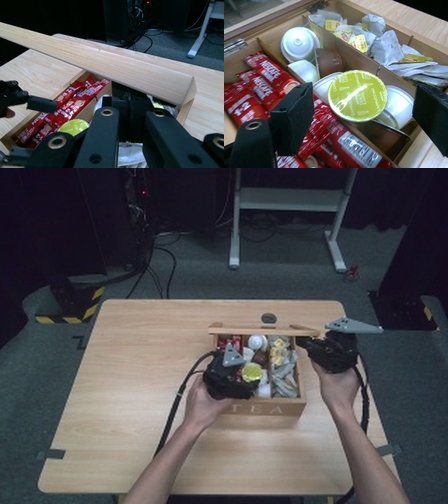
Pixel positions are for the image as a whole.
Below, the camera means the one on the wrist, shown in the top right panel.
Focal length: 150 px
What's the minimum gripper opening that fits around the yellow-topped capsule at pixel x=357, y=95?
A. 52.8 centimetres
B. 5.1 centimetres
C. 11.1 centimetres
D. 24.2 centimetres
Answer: B
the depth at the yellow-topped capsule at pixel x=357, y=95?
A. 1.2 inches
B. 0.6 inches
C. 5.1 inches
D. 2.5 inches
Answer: C
